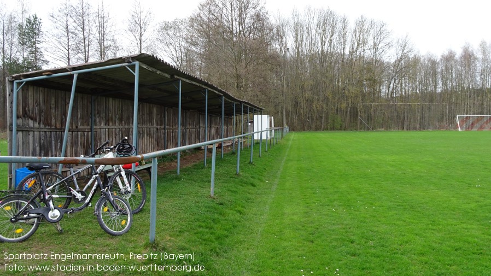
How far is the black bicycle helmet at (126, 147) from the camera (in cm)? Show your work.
Edges: (117, 155), (131, 144)
Real size ≈ 28.1 cm
Apparent size = sqrt((131 - 117)^2 + (155 - 144)^2) = 18 px
Focal length ≈ 300 px
Depth = focal length * real size / apparent size = 300 * 28.1 / 18 = 468.3 cm
